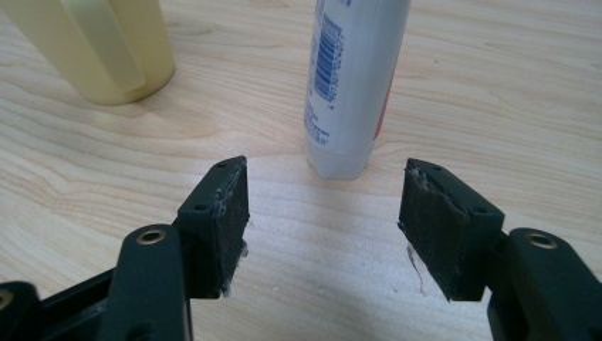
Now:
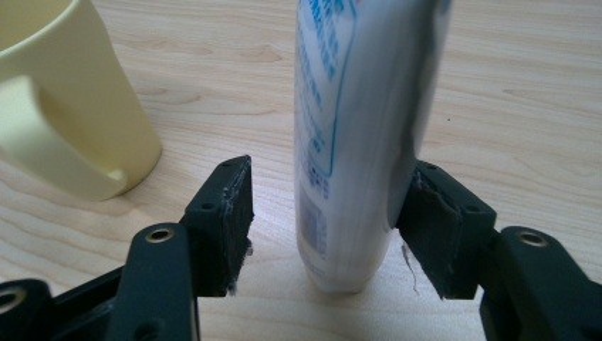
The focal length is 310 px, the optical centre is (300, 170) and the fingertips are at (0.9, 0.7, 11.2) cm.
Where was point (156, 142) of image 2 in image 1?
[171, 62]
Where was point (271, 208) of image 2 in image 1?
[277, 117]
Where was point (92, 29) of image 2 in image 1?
out of view
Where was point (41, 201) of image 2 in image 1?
[58, 102]
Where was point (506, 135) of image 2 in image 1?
[484, 76]
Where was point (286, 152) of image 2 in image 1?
[291, 77]
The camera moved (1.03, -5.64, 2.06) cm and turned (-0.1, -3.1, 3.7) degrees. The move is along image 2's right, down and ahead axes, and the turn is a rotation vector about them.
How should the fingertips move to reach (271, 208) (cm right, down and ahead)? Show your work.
Same point in image 1: (277, 117)
Lens distortion: small
Without the rotation = (277, 117) rotated by (0.1, 3.1, -3.7) degrees = (290, 118)
Parallax in y = 118 - 208 = -90 px
Pixels from centre = 118 - 170 = -52 px
Depth = (focal length · move down - pixels from centre · move ahead) / parallax = (310 · (-5.64) - (-52) · 2.06) / (-90) = (-1748.4 - (-107.12)) / (-90) = -1641.28 / (-90) = 18.2 cm
Right of the camera = (x - centre x) · depth / focal length = (271 - 300) · 18.2 / 310 = -1.7 cm
Down from the camera = (y - centre y) · depth / focal length = (208 - 170) · 18.2 / 310 = 2.2 cm
From the fingertips = (right, down, depth) - fingertips = (-1.7, 2.2, 18.2) - (0.9, 0.7, 11.2) = (-2.6, 1.5, 7.0) cm
If I closed now, would that point be between the fingertips? no
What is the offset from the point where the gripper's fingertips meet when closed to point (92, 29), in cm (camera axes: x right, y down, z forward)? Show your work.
Same point in image 1: out of view, so can't triangulate
Depth by eye ≈ 14.1 cm
Right of the camera ≈ -9.6 cm
Down from the camera ≈ -6.5 cm
From the fingertips = (right, down, depth) - fingertips = (-9.6, -6.5, 14.1) - (0.9, 0.7, 11.2) = (-10.5, -7.2, 2.9) cm
If I closed now, would that point be between the fingertips? no
